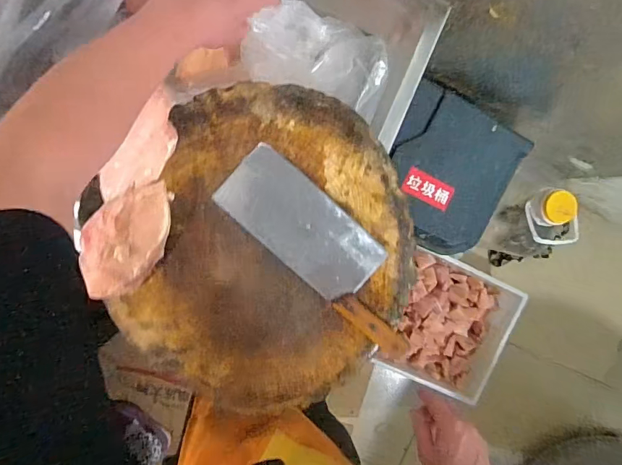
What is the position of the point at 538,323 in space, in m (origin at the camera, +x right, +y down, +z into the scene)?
(0.912, 0.367, 1.694)

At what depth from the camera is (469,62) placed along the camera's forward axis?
0.911 m

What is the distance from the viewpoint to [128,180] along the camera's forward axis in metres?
0.520

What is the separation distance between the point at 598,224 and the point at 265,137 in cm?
137.8

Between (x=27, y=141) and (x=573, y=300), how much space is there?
1786 millimetres

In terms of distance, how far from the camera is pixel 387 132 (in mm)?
666

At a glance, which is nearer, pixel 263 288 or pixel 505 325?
pixel 263 288

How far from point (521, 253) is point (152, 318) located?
1.292 metres

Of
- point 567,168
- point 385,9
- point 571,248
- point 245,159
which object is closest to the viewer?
point 245,159

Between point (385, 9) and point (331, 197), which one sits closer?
point (331, 197)

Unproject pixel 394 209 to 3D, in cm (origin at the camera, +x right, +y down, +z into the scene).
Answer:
(11.5, -3.1, 58.4)

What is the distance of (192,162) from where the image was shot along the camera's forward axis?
0.551 m

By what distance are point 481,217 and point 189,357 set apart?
78.4 cm

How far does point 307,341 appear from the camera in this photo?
582 mm

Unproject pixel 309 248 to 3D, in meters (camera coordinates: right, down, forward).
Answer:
(-0.001, 0.022, 0.567)

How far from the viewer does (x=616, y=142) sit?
103.2 centimetres

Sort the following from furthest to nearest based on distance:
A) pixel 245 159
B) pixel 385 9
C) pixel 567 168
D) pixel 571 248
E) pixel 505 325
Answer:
pixel 571 248 > pixel 505 325 > pixel 567 168 > pixel 385 9 > pixel 245 159

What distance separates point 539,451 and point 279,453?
1.064 m

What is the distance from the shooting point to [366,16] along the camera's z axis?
2.156 ft

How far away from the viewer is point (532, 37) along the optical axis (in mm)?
742

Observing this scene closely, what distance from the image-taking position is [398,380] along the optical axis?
137.5 centimetres

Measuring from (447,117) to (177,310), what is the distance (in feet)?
2.570

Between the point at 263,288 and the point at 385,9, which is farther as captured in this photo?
the point at 385,9
